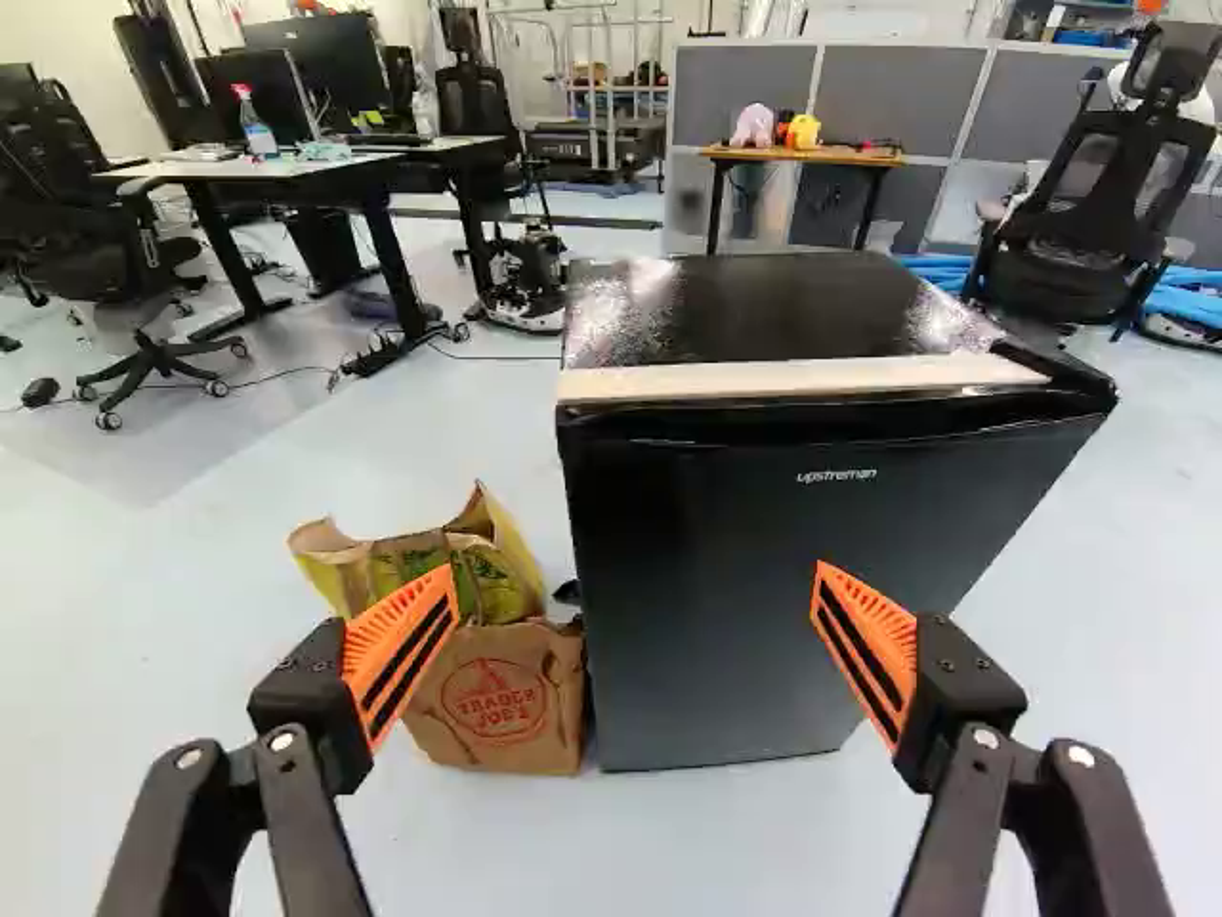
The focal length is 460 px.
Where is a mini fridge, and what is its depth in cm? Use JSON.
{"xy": [770, 415], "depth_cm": 35.1}
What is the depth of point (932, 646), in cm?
12.2
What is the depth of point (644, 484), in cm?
37.1
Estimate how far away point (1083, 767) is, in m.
0.096
